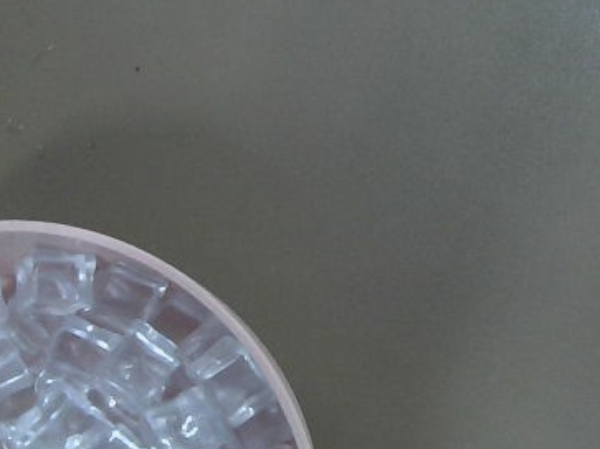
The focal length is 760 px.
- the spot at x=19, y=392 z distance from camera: 29 centimetres
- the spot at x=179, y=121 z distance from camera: 35 centimetres
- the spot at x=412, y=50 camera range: 33 centimetres
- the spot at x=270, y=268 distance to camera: 33 centimetres
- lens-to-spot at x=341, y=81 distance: 33 centimetres
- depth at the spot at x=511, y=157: 32 centimetres
